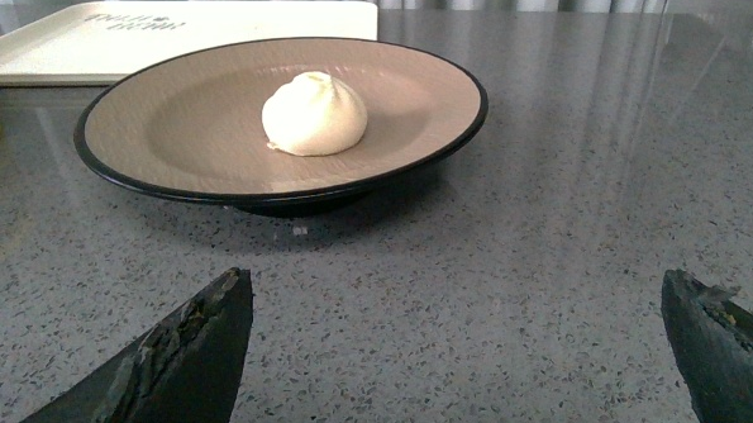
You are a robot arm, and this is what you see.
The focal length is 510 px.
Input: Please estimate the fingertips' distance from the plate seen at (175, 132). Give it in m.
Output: 0.239
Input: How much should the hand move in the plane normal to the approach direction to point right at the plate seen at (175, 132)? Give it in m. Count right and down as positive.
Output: [-0.141, 0.056]
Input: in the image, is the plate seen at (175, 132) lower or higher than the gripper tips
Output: higher
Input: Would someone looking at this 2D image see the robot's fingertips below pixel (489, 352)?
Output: no
